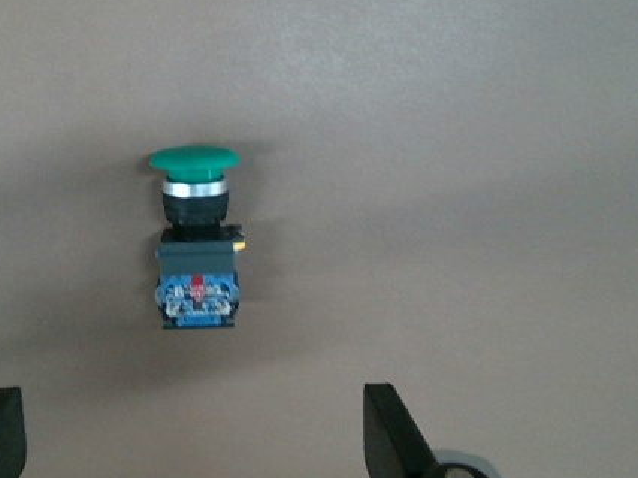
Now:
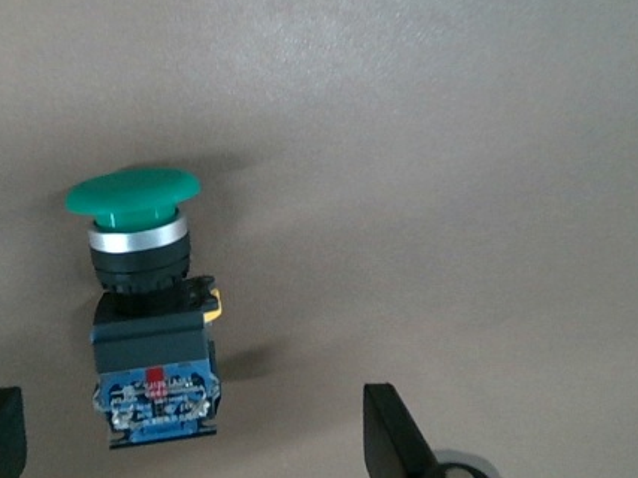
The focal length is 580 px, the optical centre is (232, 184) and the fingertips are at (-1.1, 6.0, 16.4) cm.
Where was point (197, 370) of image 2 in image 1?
[225, 281]
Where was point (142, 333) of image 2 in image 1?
[191, 253]
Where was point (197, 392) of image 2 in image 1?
[223, 296]
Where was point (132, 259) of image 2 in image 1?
[190, 202]
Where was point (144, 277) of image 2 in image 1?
[197, 214]
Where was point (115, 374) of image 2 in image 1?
[171, 277]
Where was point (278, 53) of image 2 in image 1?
[300, 76]
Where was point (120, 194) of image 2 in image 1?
[186, 158]
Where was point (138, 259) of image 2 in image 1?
[194, 202]
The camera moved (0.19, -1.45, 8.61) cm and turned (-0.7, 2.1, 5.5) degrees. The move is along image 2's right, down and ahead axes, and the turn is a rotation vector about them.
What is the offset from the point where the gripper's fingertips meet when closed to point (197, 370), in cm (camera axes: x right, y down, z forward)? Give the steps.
Match in image 1: (225, 281)
Lens distortion: small
With the camera's turn undone = (225, 281) rotated by (0.7, -2.1, -5.5) degrees = (213, 275)
Disparity in y = 275 - 370 = -95 px
Pixels from centre = 275 - 184 = 91 px
Depth = (focal length · move down - pixels from centre · move ahead) / disparity = (580 · (-1.45) - 91 · 8.61) / (-95) = (-841 - 783.51) / (-95) = -1624.51 / (-95) = 17.1 cm
Right of the camera = (x - centre x) · depth / focal length = (197 - 232) · 17.1 / 580 = -1.0 cm
Down from the camera = (y - centre y) · depth / focal length = (370 - 184) · 17.1 / 580 = 5.5 cm
From the fingertips = (right, down, depth) - fingertips = (-1.0, 5.5, 17.1) - (-1.1, 6.0, 16.4) = (0.1, -0.5, 0.7) cm
Between the fingers? maybe
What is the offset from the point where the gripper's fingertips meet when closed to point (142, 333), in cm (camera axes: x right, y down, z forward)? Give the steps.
Match in image 1: (191, 253)
Lens distortion: small
With the camera's turn undone = (191, 253) rotated by (0.7, -2.1, -5.5) degrees = (176, 251)
Disparity in y = 251 - 333 = -82 px
Pixels from centre = 251 - 184 = 67 px
Depth = (focal length · move down - pixels from centre · move ahead) / disparity = (580 · (-1.45) - 67 · 8.61) / (-82) = (-841 - 576.87) / (-82) = -1417.87 / (-82) = 17.3 cm
Right of the camera = (x - centre x) · depth / focal length = (142 - 232) · 17.3 / 580 = -2.7 cm
Down from the camera = (y - centre y) · depth / focal length = (333 - 184) · 17.3 / 580 = 4.4 cm
From the fingertips = (right, down, depth) - fingertips = (-2.7, 4.4, 17.3) - (-1.1, 6.0, 16.4) = (-1.6, -1.6, 0.9) cm
Between the fingers? maybe
